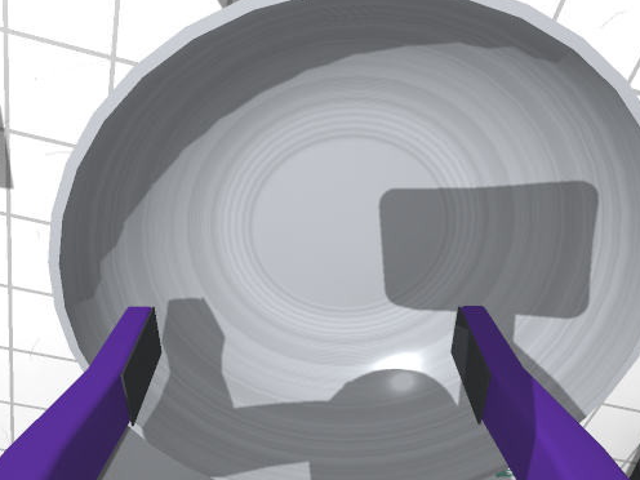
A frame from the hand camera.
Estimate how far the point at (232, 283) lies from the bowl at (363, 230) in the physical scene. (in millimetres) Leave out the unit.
57

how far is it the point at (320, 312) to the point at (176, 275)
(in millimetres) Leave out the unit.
63

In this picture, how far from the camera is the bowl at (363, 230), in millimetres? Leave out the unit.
199

